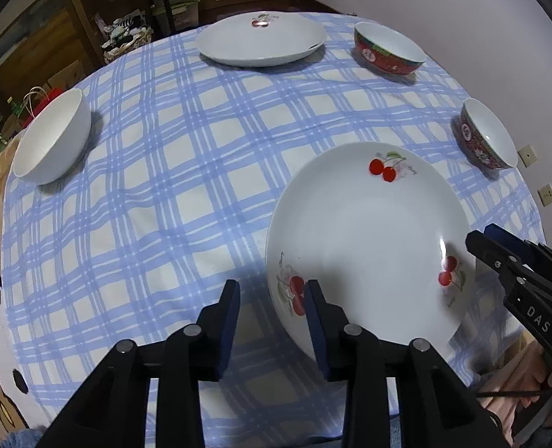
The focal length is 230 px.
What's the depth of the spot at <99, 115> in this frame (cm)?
22.0cm
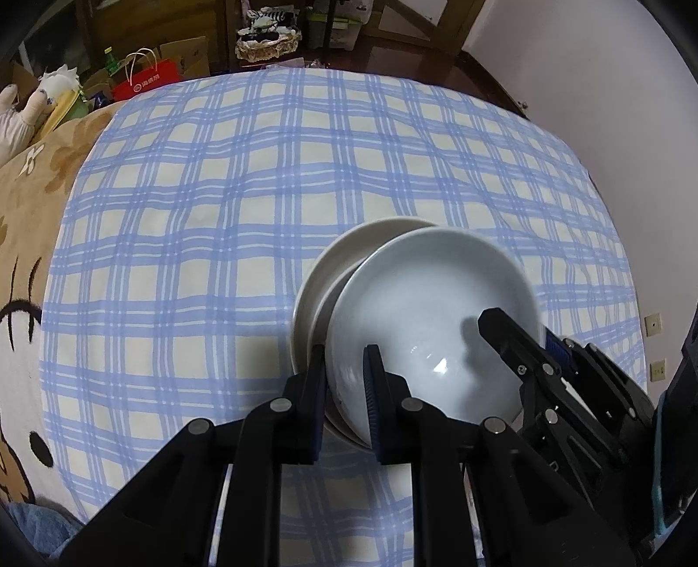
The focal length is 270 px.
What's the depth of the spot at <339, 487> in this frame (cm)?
14.8cm
